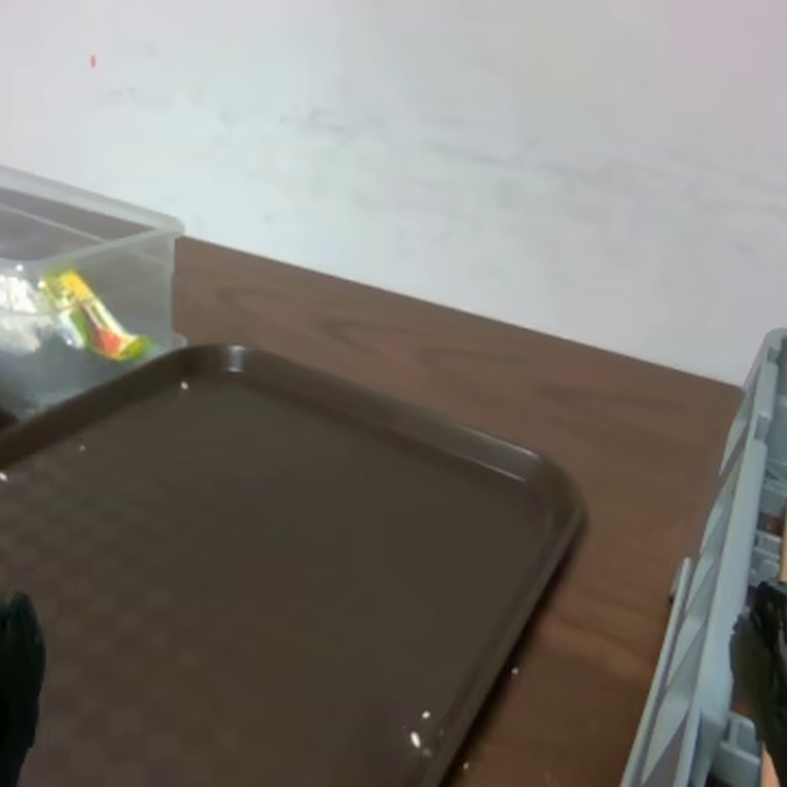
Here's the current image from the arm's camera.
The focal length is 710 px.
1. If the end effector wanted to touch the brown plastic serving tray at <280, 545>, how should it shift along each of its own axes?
0.051 meters left, 0.151 meters down, 0.224 meters forward
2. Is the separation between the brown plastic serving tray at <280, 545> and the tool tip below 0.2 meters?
no
